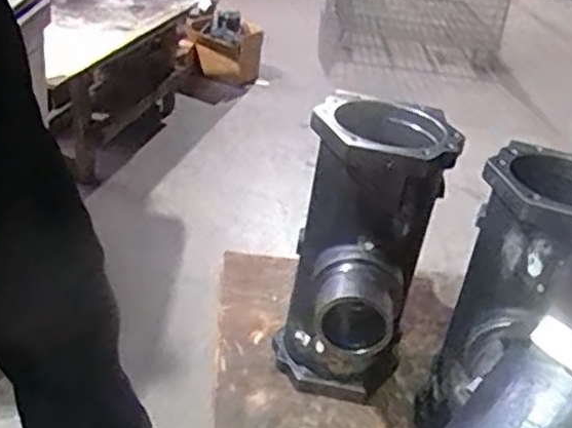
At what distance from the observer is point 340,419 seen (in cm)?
103.1

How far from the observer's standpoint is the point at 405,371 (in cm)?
111.6

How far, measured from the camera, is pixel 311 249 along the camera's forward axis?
984 mm

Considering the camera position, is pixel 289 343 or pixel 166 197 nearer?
pixel 289 343

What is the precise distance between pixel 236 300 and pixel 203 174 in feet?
4.97

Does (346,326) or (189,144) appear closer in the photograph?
(346,326)

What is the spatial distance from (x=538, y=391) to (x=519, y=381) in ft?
0.07

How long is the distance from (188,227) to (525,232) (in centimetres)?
156.5

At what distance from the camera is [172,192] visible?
2469mm

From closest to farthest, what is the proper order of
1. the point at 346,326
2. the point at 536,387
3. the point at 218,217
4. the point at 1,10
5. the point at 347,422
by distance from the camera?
the point at 1,10
the point at 536,387
the point at 346,326
the point at 347,422
the point at 218,217

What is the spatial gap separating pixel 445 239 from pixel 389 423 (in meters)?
1.84

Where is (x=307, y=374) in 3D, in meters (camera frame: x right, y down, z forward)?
(0.032, 0.236, 1.042)

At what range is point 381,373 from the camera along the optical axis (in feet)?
3.49

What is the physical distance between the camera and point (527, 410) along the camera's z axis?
593 mm

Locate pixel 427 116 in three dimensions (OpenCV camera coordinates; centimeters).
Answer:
(19.3, -13.3, 96.2)

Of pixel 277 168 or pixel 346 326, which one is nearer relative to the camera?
pixel 346 326

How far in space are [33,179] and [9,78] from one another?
64mm

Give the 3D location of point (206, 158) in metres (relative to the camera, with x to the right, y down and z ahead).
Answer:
(-0.315, -0.221, 2.798)

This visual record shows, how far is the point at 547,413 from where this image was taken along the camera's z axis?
1.914ft

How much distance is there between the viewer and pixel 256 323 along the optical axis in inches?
45.63

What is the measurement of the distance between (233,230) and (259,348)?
48.88 inches

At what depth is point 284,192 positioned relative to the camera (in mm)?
2605

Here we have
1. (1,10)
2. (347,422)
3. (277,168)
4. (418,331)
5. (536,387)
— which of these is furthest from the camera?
(277,168)
